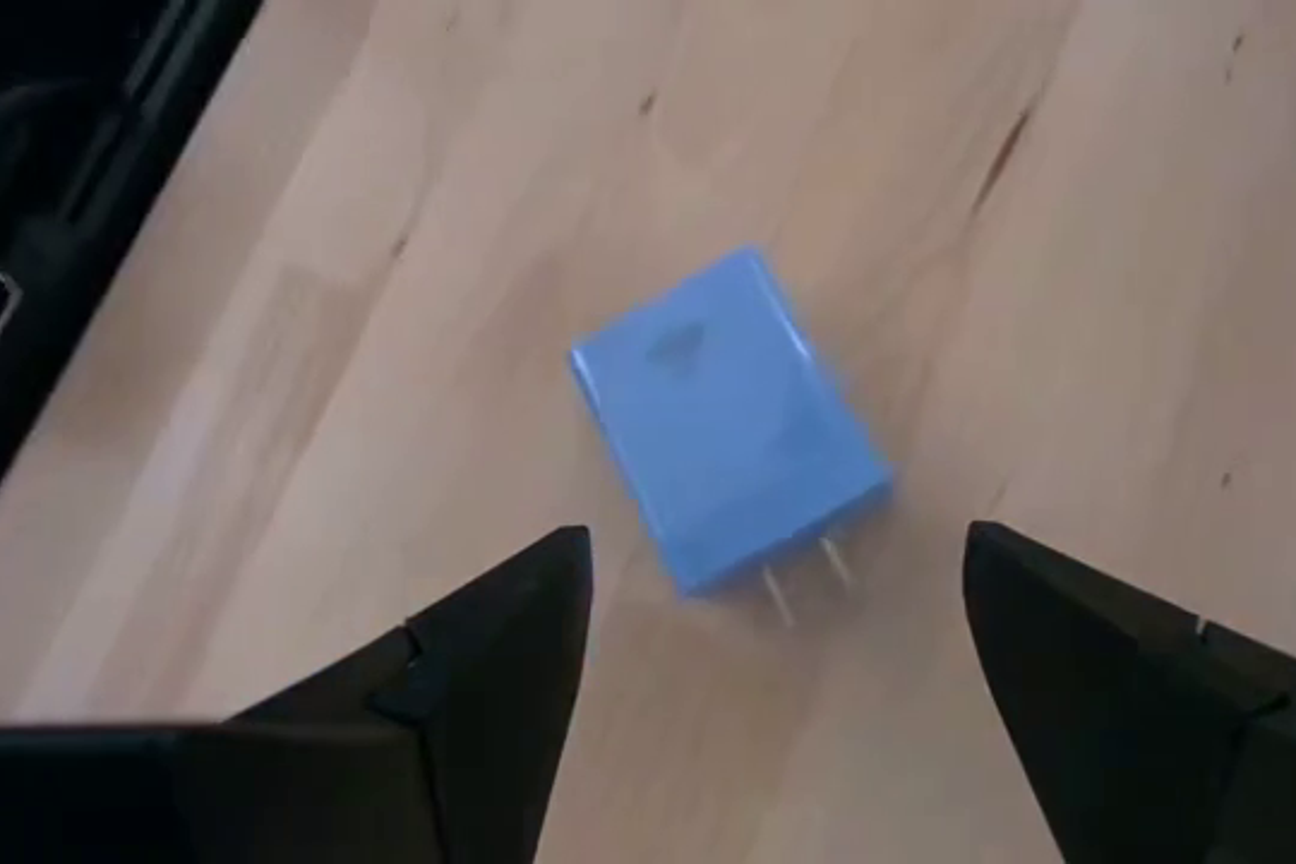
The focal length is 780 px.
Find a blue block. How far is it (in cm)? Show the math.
Position in the image: (750, 459)
Endpoints: (653, 301), (794, 547)
Apparent span = √((794 − 653)² + (547 − 301)²) = 284 px
Actual span ≈ 5.5 cm
Depth = focal length × actual span / apparent span = 780 × 5.5 / 284 = 15.1 cm
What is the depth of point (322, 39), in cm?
23.2
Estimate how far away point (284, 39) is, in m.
0.24
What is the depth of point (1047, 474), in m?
0.16
